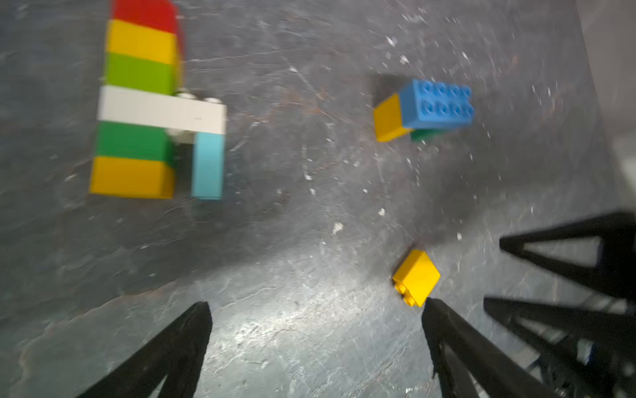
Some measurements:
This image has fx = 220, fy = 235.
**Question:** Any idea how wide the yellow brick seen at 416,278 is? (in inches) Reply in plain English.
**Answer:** Measured across, the yellow brick seen at 416,278 comes to 1.5in.

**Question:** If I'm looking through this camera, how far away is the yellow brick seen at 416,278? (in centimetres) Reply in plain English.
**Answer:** The yellow brick seen at 416,278 is at a depth of 21.5cm.

